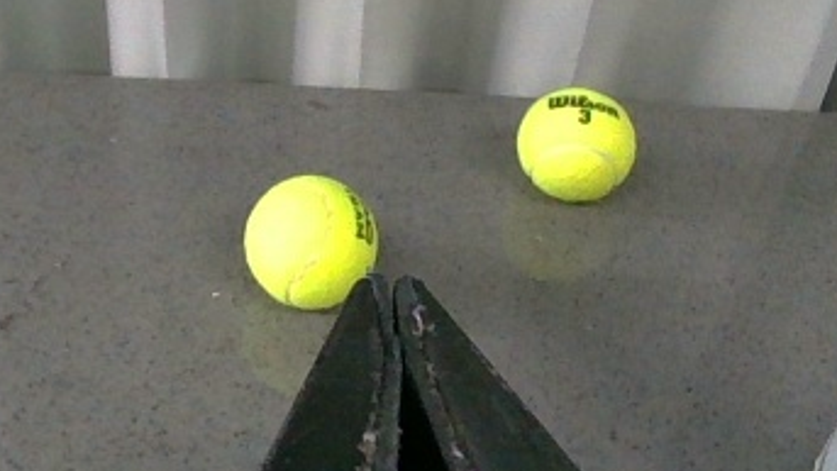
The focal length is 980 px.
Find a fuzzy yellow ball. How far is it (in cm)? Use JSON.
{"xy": [574, 133], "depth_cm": 56.7}
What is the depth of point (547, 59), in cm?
68.9
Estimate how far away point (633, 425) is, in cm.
44.5
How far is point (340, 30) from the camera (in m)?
0.679
